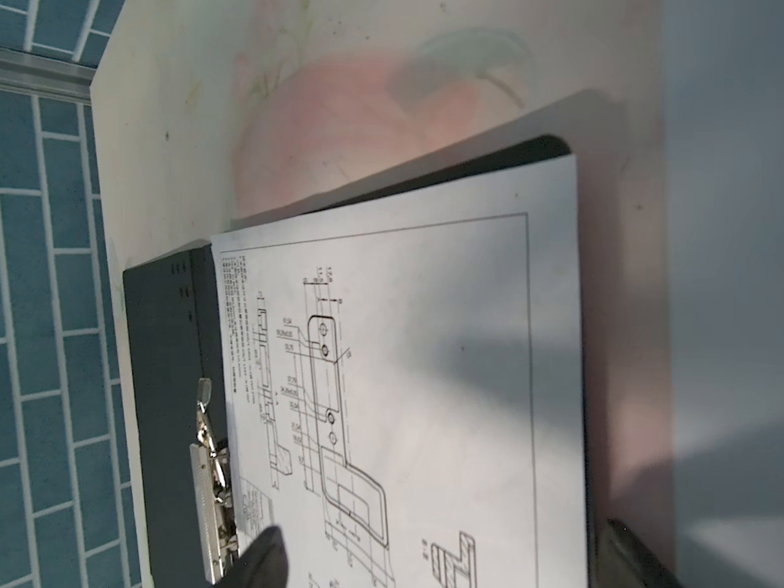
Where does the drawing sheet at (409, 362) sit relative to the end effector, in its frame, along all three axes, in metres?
0.006 meters to the left, 0.011 meters up, 0.047 meters forward

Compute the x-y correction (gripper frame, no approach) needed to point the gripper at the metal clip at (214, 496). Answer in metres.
0.132 meters to the left, 0.133 meters down

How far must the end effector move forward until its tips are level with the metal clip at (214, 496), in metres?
0.123 meters

